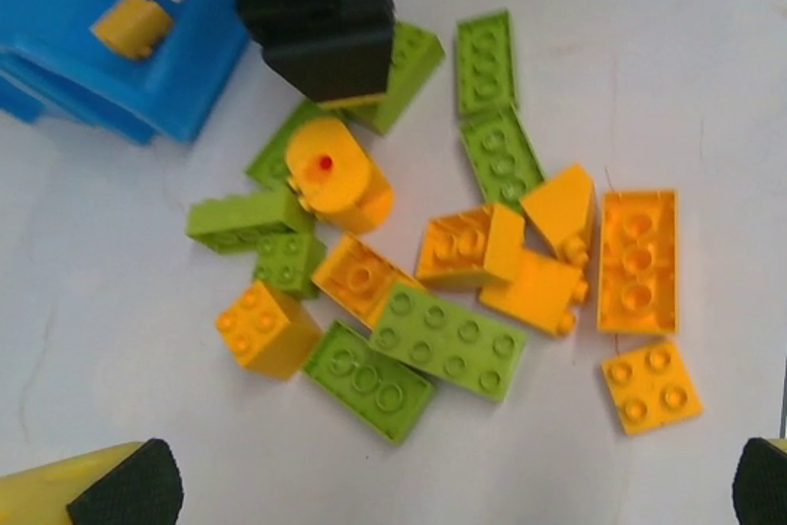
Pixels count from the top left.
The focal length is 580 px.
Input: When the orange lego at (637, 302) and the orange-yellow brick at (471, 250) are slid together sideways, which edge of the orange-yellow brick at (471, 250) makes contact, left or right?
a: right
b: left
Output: a
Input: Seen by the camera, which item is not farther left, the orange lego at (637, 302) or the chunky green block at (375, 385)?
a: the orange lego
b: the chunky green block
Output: a
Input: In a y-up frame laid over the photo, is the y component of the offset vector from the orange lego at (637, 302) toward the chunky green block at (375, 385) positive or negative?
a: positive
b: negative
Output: b
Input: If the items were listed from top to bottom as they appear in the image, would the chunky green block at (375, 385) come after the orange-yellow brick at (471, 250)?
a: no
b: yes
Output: b
